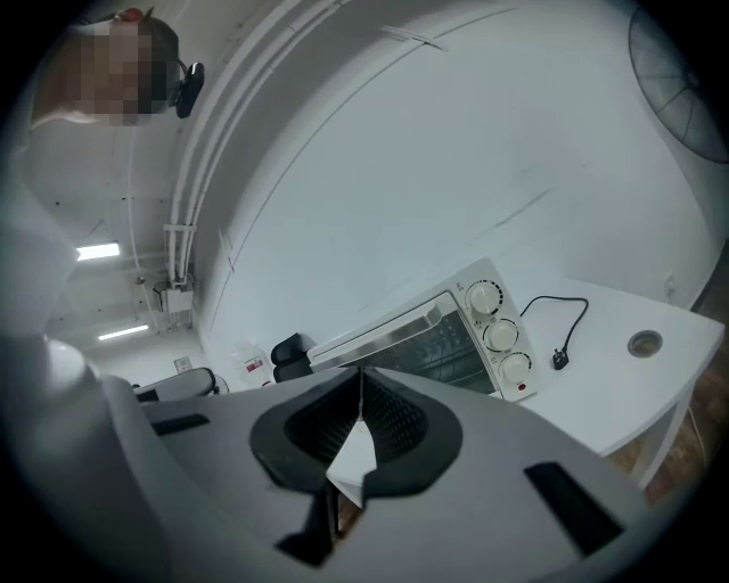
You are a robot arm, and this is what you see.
The depth gap between the spot at (406,289) and the farther spot at (243,361) is 0.60 m.
The depth at the spot at (268,259) is 1.22 m.
Out of the spot at (257,337) and the spot at (475,200), closest to the camera is the spot at (475,200).
Seen from the camera, of the spot at (451,308) and the spot at (227,154) the further one is the spot at (227,154).
The actual distance between the spot at (268,259) and the spot at (257,337) is close to 0.83 m.
